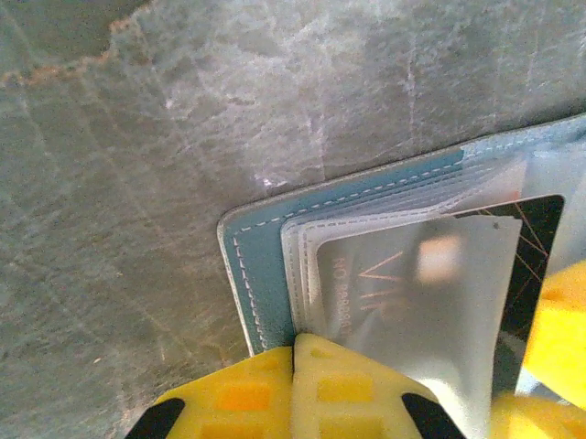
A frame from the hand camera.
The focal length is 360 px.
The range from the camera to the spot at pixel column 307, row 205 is 77 mm.
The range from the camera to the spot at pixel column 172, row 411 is 60 mm.
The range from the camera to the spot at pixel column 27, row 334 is 67 mm.
